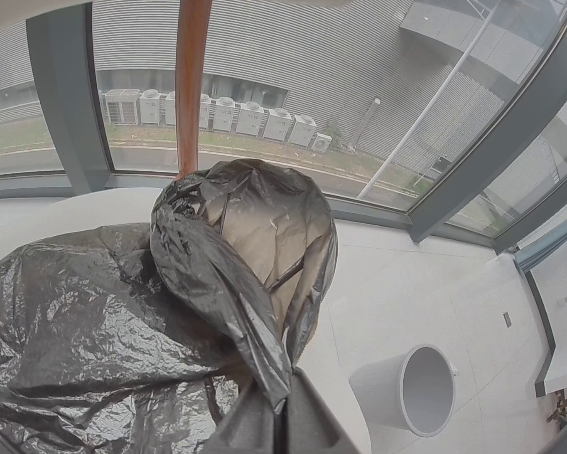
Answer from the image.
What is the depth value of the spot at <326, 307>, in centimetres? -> approx. 69.4 cm
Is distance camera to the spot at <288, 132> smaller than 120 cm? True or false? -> true
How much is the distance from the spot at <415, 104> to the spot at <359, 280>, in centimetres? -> approx. 66.7 cm
